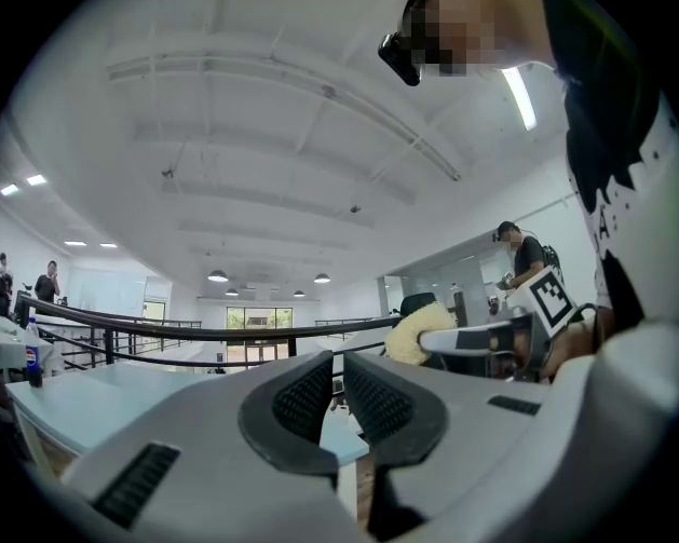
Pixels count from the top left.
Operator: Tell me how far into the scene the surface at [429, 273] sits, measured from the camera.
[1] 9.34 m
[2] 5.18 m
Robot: 2
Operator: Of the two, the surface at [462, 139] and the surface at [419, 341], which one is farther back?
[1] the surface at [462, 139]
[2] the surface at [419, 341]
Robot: 1
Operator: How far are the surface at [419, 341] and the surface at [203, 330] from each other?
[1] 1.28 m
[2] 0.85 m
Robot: 1
